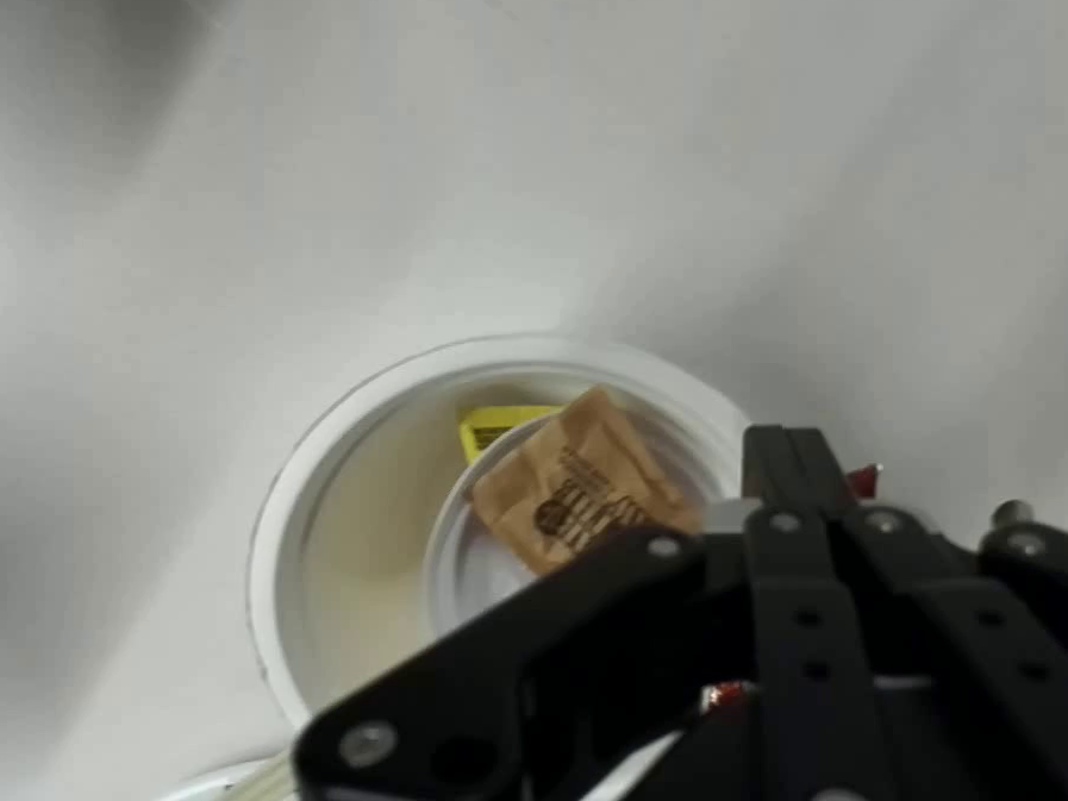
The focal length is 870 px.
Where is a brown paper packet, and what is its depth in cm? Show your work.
Position in the image: (579, 493)
Opposite edges: (517, 559), (651, 451)
Size in the image = √((651 − 517)² + (559 − 451)²) = 172 px
Physical size ≈ 4.6 cm
Distance from the camera = focal length × physical size / size in the image = 870 × 4.6 / 172 = 23.3 cm
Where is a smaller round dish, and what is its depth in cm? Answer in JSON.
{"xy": [485, 582], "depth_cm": 23.8}
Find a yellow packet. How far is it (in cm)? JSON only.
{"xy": [489, 421], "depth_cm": 25.0}
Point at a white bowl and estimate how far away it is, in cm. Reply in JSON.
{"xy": [358, 563], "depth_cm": 25.5}
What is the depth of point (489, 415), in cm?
25.0
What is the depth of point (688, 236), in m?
0.265
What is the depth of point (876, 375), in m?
0.279
